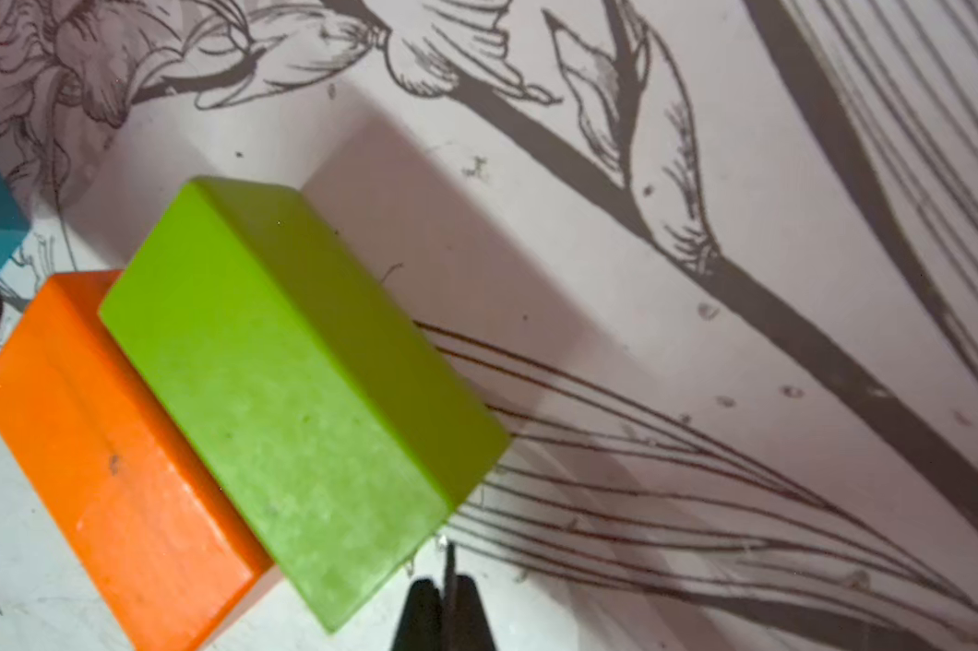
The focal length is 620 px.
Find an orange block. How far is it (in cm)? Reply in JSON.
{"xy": [169, 550], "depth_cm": 9.8}
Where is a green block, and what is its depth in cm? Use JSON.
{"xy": [328, 416], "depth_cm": 8.8}
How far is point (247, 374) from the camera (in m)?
0.092
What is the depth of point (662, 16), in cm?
10.0
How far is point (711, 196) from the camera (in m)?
0.098
